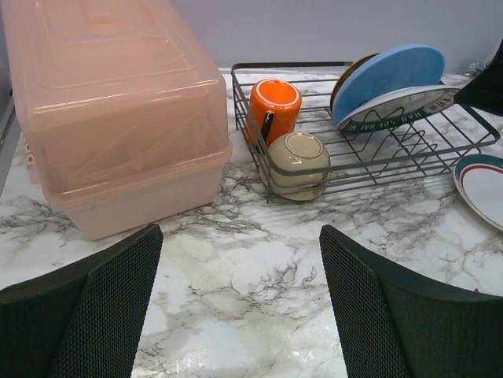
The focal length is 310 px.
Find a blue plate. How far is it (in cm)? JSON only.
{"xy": [407, 66], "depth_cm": 49.5}
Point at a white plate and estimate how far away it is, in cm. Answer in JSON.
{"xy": [397, 108], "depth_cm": 51.2}
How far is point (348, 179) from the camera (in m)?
0.544
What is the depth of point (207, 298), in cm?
38.4
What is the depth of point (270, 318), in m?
0.379
